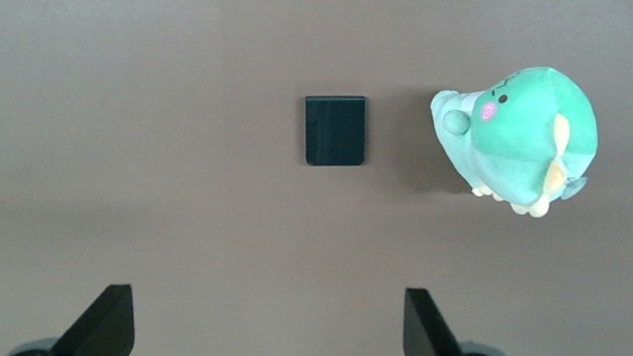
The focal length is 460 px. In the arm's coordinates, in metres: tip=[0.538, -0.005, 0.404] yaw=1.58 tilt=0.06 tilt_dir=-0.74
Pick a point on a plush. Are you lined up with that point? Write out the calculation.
Plush: pixel (519, 138)
Where the gripper would land: (304, 127)
Error right in the image ≈ 0.187 m
Error up in the image ≈ 0.014 m (as if seen from straight overhead; perspective puts the point's pixel below the landing spot)
Image right, in the arm's axes = (cos(yaw), sin(yaw)) = (cos(1.58), sin(1.58)) = (-0.009, 1.000)
Image up, in the arm's axes = (-sin(yaw), cos(yaw)) = (-1.000, -0.009)
Move = error right × image right + error up × image up = 0.187 × (-0.009, 1.000) + 0.014 × (-1.000, -0.009) = (-0.016, 0.187) m
Goal = tip + move = (0.538, -0.005) + (-0.016, 0.187) = (0.522, 0.182) m
Distance to move = √((-0.016)² + 0.187²) = 0.188 m
Lined up (within 0.02 m)? 0.188 ≥ 0.02, so no
